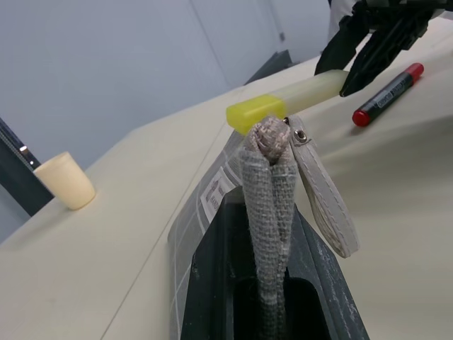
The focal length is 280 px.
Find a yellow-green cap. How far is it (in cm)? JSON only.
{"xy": [255, 114], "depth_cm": 19.2}
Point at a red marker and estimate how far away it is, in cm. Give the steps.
Position in the image: (387, 93)
Edges: (383, 88), (394, 101)
Span in the image = √((394 − 383)² + (101 − 88)²) = 17 px
Actual span ≈ 1.9 cm
Distance = focal length × actual span ÷ span in the image = 280 × 1.9 ÷ 17 = 31.3 cm
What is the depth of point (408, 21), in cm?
20.3
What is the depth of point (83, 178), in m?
0.476
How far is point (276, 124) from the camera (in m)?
0.067
